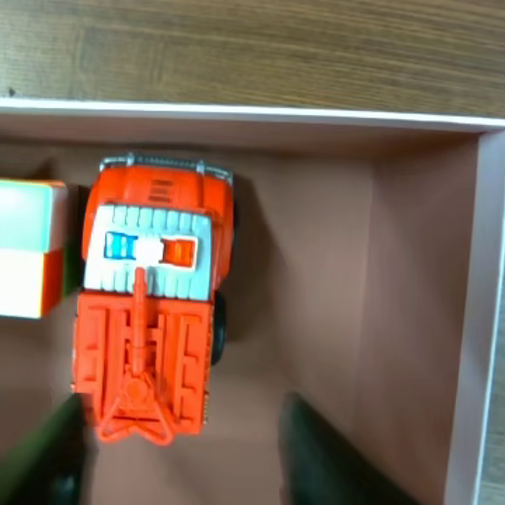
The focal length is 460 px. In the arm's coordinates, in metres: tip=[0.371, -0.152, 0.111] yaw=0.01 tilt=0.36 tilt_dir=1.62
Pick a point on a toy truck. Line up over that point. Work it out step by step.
Toy truck: at (150, 324)
Going straight down, the gripper lands at: (189, 348)
Offset right in the picture ~ -0.012 m
Offset up in the picture ~ 0.008 m
Picture right, in the arm's axes = (cos(yaw), sin(yaw)) = (cos(0.01), sin(0.01)) = (1.000, 0.010)
Picture up, in the arm's axes = (-sin(yaw), cos(yaw)) = (-0.010, 1.000)
Move = offset right * picture right + offset up * picture up = -0.012 * (1.000, 0.010) + 0.008 * (-0.010, 1.000) = (-0.012, 0.008) m
Target = tip + move = (0.371, -0.152) + (-0.012, 0.008) = (0.359, -0.144) m
Length of the move = sqrt((-0.012)**2 + 0.008**2) = 0.014 m
Lined up already (within 0.02 m)? 0.014 < 0.02, so yes
